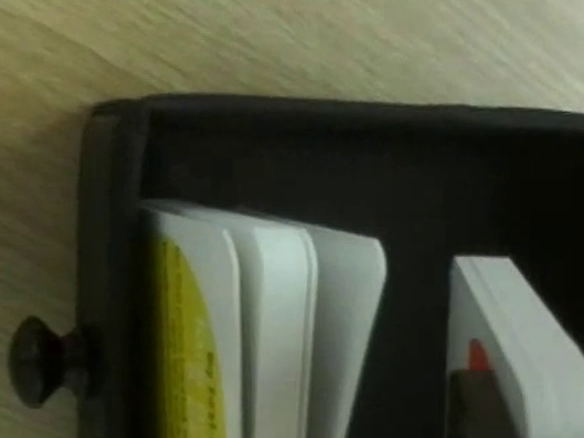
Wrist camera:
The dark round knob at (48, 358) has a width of 1.9 cm.
